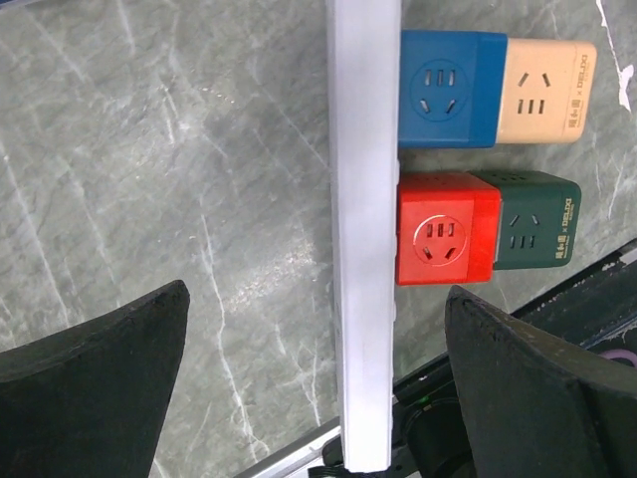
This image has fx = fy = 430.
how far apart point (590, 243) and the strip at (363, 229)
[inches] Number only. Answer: 9.0
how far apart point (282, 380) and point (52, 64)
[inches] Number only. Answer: 10.4
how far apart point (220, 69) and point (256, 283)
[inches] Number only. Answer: 5.7
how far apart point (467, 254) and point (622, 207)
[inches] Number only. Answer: 7.0
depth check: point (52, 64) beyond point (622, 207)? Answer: No.
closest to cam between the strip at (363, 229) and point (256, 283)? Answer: strip at (363, 229)
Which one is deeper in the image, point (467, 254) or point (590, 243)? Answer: point (590, 243)
